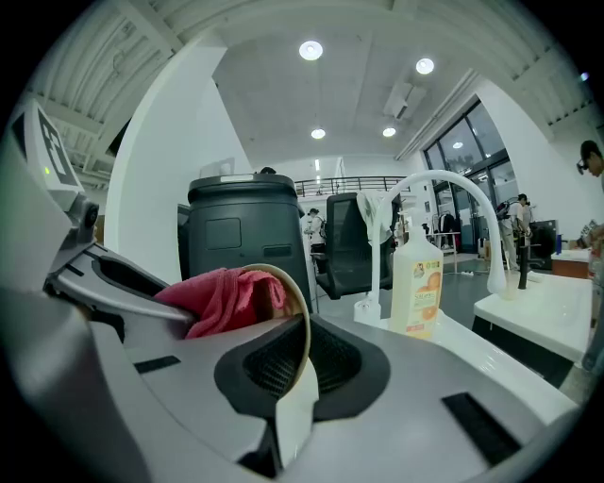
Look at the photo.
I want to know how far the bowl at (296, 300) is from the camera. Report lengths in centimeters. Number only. 11.0
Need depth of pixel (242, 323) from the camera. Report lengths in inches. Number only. 3.7
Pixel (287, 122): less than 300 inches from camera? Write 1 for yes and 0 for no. 1
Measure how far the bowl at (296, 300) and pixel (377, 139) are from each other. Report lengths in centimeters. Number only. 750.6
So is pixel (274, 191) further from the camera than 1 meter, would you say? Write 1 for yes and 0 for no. 0
